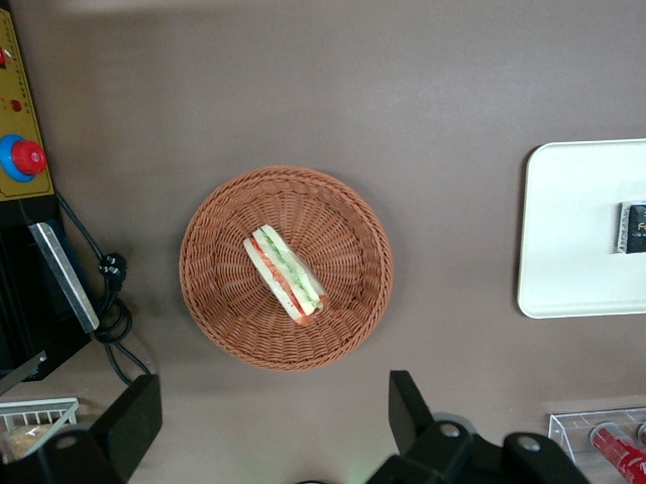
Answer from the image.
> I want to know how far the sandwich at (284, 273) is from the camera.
It's 502 millimeters away.
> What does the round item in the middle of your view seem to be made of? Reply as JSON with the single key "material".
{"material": "woven wicker"}
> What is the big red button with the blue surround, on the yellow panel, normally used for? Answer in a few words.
Stopping a machine in an emergency
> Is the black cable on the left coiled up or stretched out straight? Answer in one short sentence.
The black cable is partly coiled up in loops.
